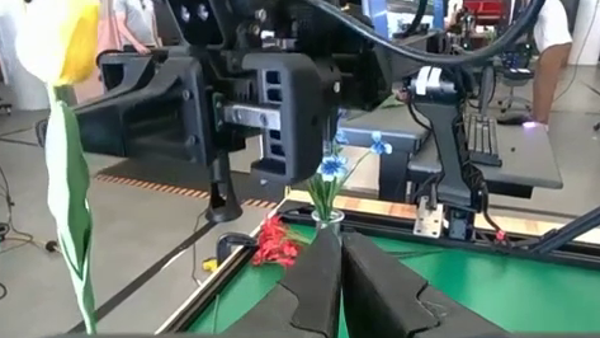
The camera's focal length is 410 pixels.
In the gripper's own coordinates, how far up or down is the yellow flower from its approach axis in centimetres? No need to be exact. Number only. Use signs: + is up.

+5

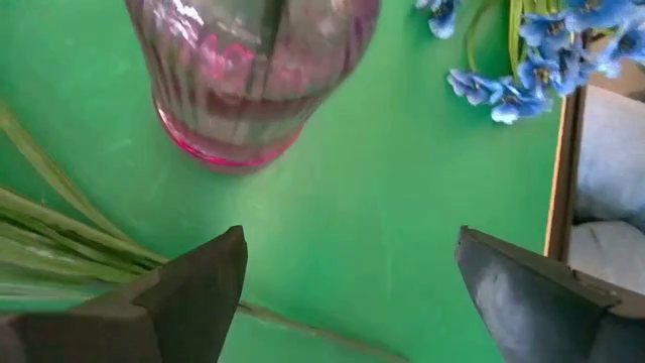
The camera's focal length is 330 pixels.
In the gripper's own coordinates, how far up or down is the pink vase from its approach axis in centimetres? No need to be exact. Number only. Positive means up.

+6

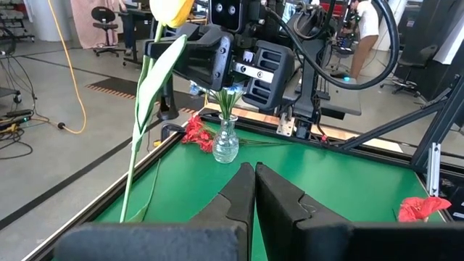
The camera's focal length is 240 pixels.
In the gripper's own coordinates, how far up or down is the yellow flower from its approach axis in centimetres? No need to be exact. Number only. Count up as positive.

+8

